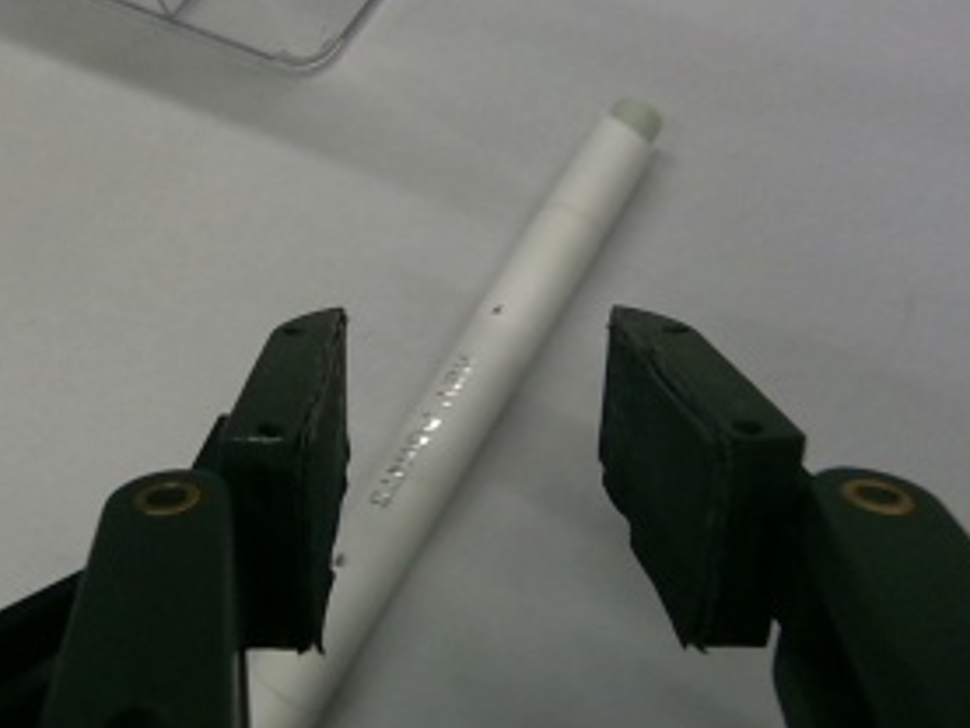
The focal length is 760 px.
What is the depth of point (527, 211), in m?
0.15
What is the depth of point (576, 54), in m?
0.16
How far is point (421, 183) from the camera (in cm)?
15.6
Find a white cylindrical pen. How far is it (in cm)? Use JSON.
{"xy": [390, 519], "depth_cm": 12.7}
